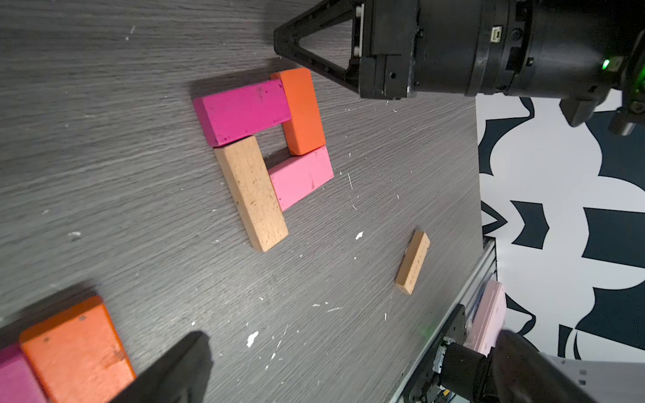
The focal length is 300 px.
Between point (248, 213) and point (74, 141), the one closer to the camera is point (74, 141).
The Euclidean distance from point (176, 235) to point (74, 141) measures 6.8 cm.
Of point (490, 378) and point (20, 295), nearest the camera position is point (20, 295).
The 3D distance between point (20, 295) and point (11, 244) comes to 2.2 cm.
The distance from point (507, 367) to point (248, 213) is 16.5 cm.
